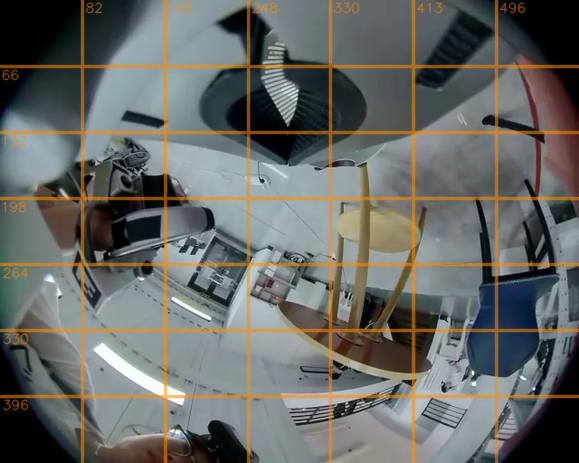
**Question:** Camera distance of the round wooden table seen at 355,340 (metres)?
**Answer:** around 0.305 m

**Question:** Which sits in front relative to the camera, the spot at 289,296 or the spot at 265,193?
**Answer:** the spot at 265,193

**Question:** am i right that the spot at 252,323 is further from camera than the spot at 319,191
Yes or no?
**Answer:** yes

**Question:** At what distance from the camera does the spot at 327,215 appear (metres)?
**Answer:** around 1.137 m

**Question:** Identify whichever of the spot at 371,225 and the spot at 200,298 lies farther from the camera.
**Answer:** the spot at 200,298

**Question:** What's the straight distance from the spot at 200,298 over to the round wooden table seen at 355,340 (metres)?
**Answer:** around 5.513 m

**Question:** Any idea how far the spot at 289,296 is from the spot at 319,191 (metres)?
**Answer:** around 3.028 m

